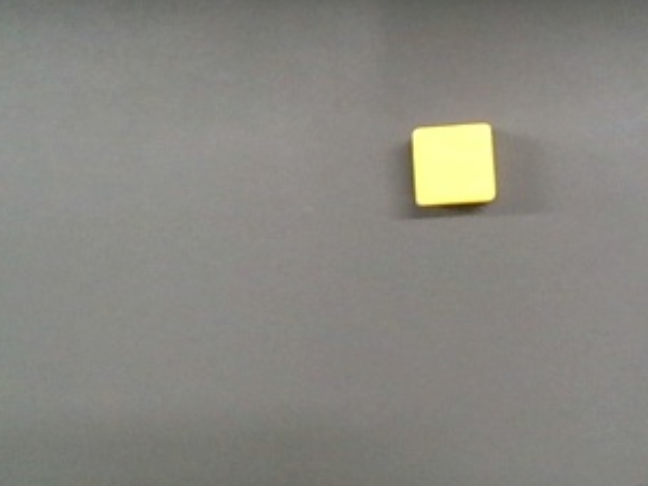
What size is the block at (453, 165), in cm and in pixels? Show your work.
Physical size: about 5.1 cm
Endpoints: (452, 126), (456, 206)
Apparent size = sqrt((456 - 452)^2 + (206 - 126)^2) = 80 px
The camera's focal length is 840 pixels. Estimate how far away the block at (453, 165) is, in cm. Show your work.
Depth = focal length * physical size / apparent size = 840 * 5.1 / 80 = 53.5 cm
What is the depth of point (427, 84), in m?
0.58
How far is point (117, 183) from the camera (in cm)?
60.2
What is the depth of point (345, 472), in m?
0.60
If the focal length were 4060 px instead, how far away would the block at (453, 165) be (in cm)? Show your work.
Depth = focal length * physical size / apparent size = 4060 * 5.1 / 80 = 258.8 cm
